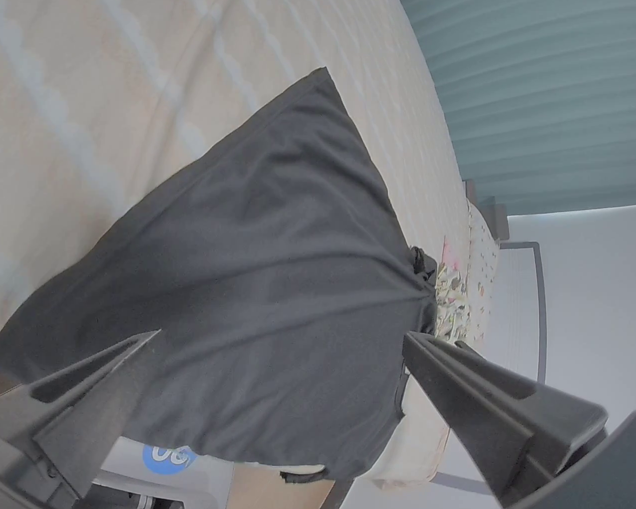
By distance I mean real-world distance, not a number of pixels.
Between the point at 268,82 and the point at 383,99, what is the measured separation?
321mm

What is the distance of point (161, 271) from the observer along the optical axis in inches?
5.46

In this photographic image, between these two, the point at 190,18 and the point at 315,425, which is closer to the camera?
the point at 190,18

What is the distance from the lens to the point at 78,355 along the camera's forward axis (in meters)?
0.103

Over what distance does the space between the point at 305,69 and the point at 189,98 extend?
6.54 inches

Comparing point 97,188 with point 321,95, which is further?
point 321,95

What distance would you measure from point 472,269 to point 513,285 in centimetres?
48.4

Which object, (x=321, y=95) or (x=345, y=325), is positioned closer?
(x=321, y=95)

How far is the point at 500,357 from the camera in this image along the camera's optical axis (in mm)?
1219

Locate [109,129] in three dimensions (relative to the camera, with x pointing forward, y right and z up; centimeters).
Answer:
(11.0, -12.1, 7.0)

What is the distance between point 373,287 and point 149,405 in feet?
0.990

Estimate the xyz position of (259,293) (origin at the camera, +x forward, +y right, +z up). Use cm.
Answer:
(20.4, -4.6, -3.1)

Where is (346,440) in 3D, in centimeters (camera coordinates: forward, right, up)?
(34.0, 4.7, -26.8)

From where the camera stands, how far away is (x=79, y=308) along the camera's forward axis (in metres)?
0.103

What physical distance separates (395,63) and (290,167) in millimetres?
545

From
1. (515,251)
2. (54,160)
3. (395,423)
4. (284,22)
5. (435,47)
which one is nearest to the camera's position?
(54,160)

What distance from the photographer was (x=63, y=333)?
97 mm

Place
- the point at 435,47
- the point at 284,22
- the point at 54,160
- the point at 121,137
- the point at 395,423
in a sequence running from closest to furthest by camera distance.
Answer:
the point at 54,160 → the point at 121,137 → the point at 284,22 → the point at 395,423 → the point at 435,47

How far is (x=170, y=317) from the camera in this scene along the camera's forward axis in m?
0.145

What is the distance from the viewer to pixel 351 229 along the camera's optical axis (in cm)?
31.4

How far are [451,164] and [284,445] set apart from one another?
1.230 metres

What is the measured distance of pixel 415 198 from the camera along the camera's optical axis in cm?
56.1

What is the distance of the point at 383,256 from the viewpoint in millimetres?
386
